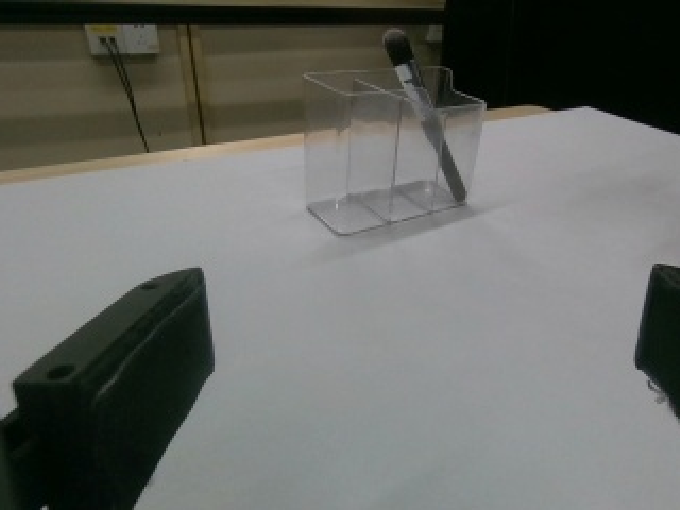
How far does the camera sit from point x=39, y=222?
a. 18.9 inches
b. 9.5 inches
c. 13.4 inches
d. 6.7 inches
c
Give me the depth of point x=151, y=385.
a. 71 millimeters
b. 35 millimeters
a
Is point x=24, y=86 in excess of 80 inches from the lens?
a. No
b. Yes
a
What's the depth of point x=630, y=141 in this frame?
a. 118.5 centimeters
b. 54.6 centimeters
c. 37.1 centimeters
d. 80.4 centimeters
b
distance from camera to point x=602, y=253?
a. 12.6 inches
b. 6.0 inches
a
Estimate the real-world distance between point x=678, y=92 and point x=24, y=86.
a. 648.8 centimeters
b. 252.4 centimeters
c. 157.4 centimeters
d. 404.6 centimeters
c
